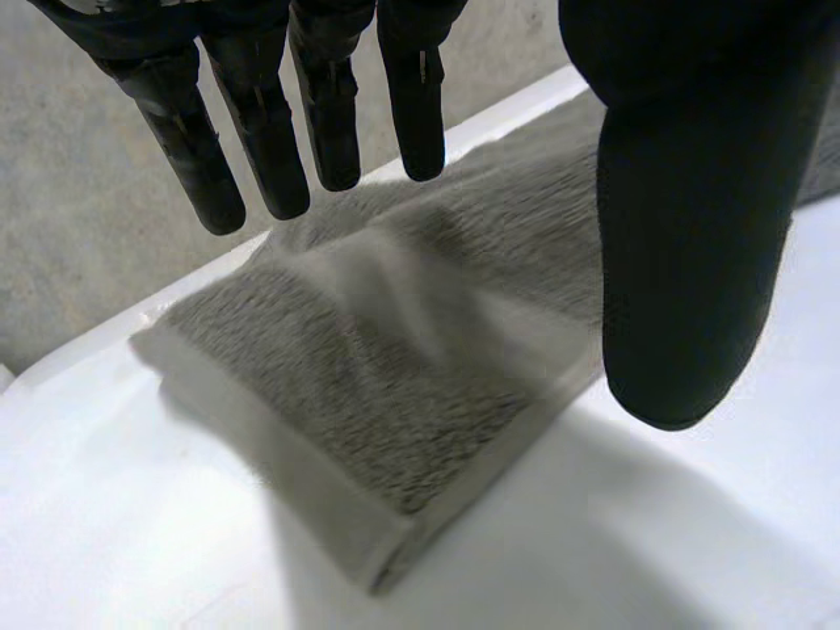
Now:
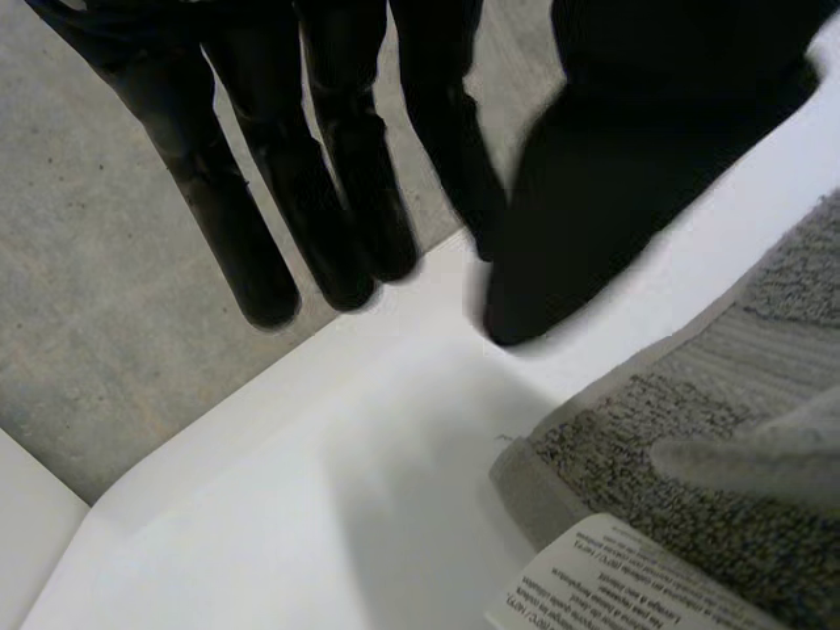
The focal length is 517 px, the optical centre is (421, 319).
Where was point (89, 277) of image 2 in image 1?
[27, 193]
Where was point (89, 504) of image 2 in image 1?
[15, 375]
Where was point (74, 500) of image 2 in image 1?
[5, 371]
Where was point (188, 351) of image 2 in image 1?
[107, 261]
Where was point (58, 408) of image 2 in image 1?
out of view
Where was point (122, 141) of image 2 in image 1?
[62, 86]
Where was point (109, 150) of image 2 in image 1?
[50, 92]
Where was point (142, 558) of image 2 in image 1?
[64, 385]
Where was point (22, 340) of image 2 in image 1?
out of view
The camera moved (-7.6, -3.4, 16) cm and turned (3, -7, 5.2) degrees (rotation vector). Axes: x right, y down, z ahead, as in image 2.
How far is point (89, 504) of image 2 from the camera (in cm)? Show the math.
In image 1: (15, 375)
Lens distortion: small
Corrected for the turn = (15, 375) rotated by (-3, 7, -5.2) degrees = (113, 428)
Parallax in y = 428 - 504 = -76 px
Pixels from centre = 428 - 319 = 109 px
Depth = (focal length · move down - pixels from centre · move ahead) / parallax = (517 · (-3.4) - 109 · 16) / (-76) = (-1757.8 - 1744) / (-76) = -3501.8 / (-76) = 46.1 cm
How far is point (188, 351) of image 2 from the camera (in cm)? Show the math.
In image 1: (107, 261)
Lens distortion: small
Corrected for the turn = (107, 261) rotated by (-3, 7, -5.2) degrees = (186, 315)
Parallax in y = 315 - 351 = -36 px
Pixels from centre = 315 - 319 = -4 px
Depth = (focal length · move down - pixels from centre · move ahead) / parallax = (517 · (-3.4) - (-4) · 16) / (-36) = (-1757.8 - (-64)) / (-36) = -1693.8 / (-36) = 47.0 cm
